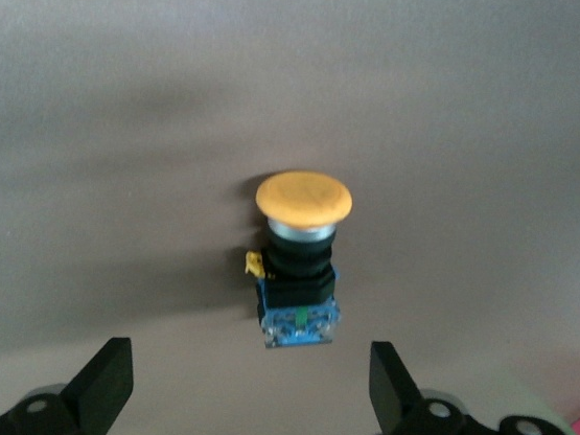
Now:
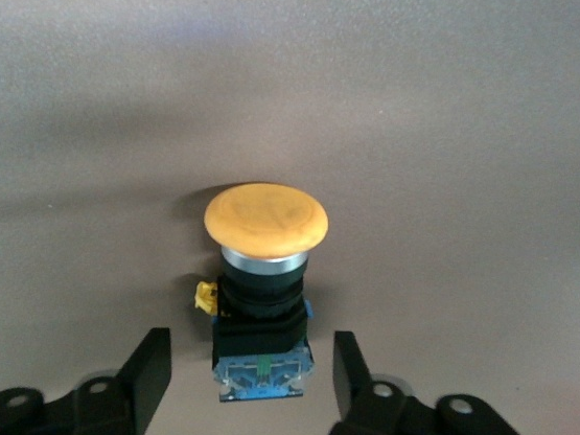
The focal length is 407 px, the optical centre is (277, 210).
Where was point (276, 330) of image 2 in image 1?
[312, 287]
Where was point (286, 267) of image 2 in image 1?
[320, 236]
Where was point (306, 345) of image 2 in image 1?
[334, 300]
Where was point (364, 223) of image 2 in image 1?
[380, 200]
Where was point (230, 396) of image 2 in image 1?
[273, 343]
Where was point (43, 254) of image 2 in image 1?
[122, 232]
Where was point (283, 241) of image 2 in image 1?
[320, 214]
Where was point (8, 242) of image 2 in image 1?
[96, 222]
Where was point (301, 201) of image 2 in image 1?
[331, 184]
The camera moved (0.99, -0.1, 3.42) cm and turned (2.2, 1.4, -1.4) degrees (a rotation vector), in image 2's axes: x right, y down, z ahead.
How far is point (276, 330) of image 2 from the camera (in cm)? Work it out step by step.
Same point in image 1: (312, 287)
Lens distortion: small
Without the rotation = (312, 287) rotated by (-2.2, -1.4, 1.4) degrees = (300, 304)
Parallax in y = 304 − 330 = -26 px
Pixels from centre = 304 − 210 = 94 px
Depth = (focal length × move down − pixels from centre × move ahead) ÷ parallax = (407 × (-0.1) − 94 × 3.42) ÷ (-26) = (-40.7 − 321.48) ÷ (-26) = -362.18 ÷ (-26) = 13.9 cm
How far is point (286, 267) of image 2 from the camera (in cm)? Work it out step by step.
Same point in image 1: (320, 236)
Lens distortion: small
Without the rotation = (320, 236) rotated by (-2.2, -1.4, 1.4) degrees = (309, 253)
Parallax in x = 309 − 286 = 23 px
Pixels from centre = 309 − 277 = 32 px
Depth = (focal length × move right − pixels from centre × move ahead) ÷ parallax = (407 × 0.99 − 32 × 3.42) ÷ 23 = (402.93 − 109.44) ÷ 23 = 293.49 ÷ 23 = 12.8 cm
